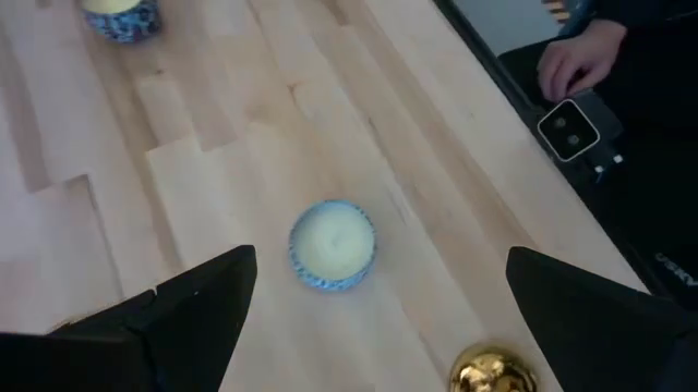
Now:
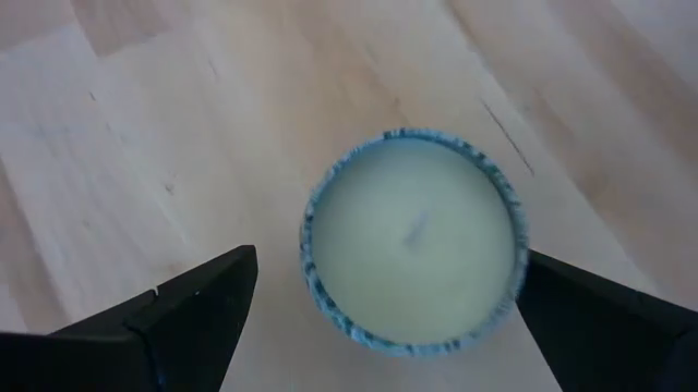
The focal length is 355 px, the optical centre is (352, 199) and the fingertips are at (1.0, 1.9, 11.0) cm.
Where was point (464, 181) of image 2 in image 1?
[355, 219]
